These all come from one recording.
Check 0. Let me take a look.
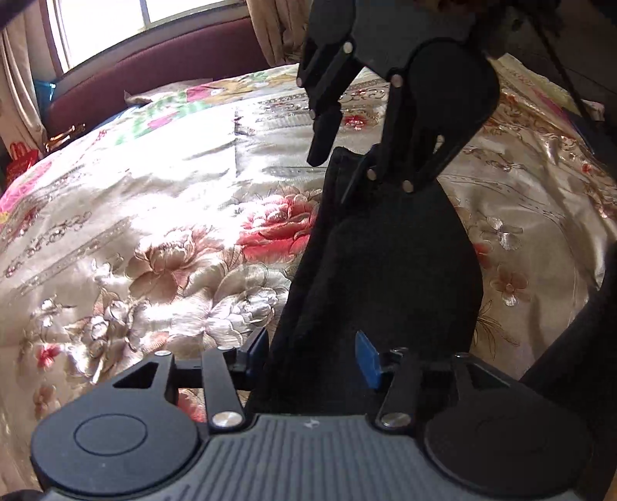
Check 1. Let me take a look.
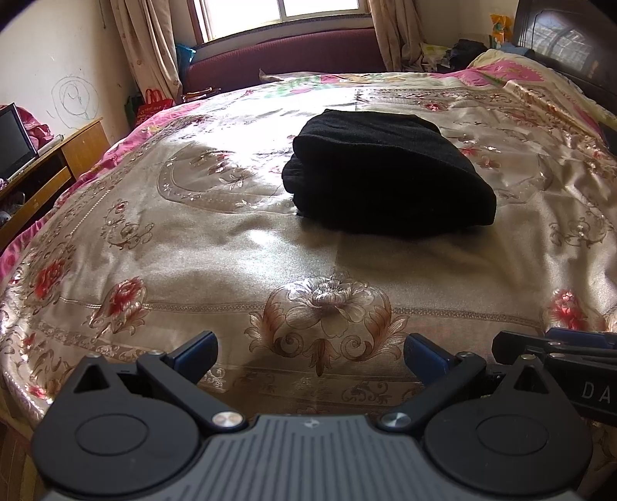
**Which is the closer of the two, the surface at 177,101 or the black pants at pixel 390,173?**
the black pants at pixel 390,173

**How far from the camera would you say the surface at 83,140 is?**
102.4 centimeters

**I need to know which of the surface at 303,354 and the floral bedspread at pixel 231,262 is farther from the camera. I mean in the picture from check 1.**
the floral bedspread at pixel 231,262

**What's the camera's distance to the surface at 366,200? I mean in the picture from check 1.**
24.7 centimeters

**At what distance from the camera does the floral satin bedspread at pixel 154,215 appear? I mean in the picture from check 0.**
29.6 centimeters

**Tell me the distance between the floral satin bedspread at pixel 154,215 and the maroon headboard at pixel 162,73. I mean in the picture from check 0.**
171.2 centimeters

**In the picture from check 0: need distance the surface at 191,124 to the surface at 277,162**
30.3 centimeters

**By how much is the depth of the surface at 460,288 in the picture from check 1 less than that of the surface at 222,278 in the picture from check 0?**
3.6 centimeters

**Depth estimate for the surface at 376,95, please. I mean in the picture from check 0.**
49.1 centimeters

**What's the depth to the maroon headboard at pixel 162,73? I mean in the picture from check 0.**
131.8 centimeters

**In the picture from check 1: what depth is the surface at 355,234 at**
25.7 centimeters

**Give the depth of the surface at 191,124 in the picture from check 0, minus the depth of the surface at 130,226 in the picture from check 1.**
14.7 centimeters

